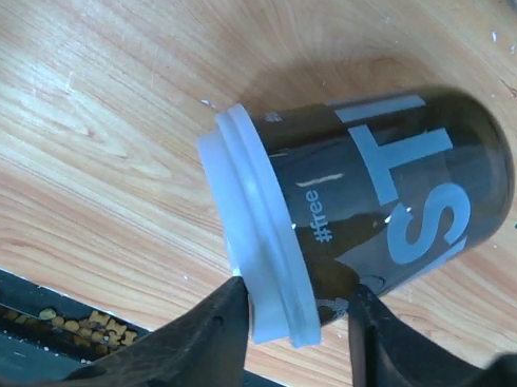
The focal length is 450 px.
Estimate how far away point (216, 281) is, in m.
0.23
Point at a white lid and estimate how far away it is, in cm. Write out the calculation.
Position in the image: (265, 256)
Edge pixels: (222, 113), (291, 343)
Size in pixels = √((291 - 222)² + (343 - 113)²) = 240 px
Actual size ≈ 7.1 cm
Distance = focal length × actual size / size in pixels = 450 × 7.1 / 240 = 13.3 cm
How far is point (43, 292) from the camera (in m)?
0.23
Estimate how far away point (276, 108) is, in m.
0.19
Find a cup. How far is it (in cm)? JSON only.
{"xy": [361, 185], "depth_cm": 13.3}
